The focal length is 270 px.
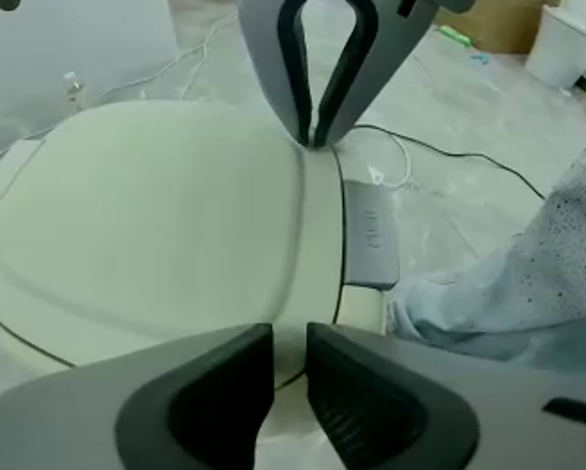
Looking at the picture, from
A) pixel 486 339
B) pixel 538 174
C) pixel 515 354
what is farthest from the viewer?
pixel 538 174

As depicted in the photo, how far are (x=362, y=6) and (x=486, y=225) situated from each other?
0.743m

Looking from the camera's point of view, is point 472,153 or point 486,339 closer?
point 486,339

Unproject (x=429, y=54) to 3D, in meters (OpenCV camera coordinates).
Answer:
(0.735, -0.930, 1.162)

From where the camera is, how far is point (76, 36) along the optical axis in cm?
71.4

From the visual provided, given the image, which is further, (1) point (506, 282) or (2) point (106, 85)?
(2) point (106, 85)

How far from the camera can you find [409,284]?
1.612ft

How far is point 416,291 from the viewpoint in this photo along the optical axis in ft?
1.491

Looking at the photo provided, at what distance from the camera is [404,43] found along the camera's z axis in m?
0.115

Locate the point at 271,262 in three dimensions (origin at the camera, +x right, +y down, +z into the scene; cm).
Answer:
(-1.1, 1.4, 14.0)

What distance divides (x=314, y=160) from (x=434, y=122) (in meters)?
0.917

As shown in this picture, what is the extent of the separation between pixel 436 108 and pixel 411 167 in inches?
15.24

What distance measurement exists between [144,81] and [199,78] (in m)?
0.238

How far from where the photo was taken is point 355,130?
0.804m

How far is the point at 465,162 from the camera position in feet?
2.517

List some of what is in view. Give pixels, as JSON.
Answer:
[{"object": "cream lid", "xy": [149, 232]}]

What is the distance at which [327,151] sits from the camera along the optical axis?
0.171 m

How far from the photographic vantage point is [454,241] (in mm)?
631
